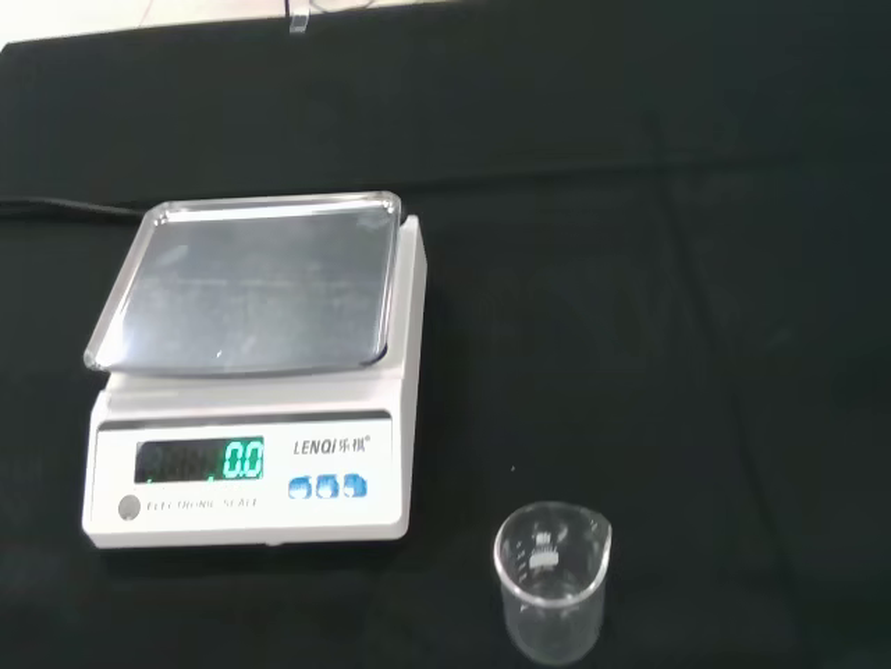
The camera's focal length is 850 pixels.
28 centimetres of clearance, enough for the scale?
Yes.

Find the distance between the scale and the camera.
About 51.8 centimetres.

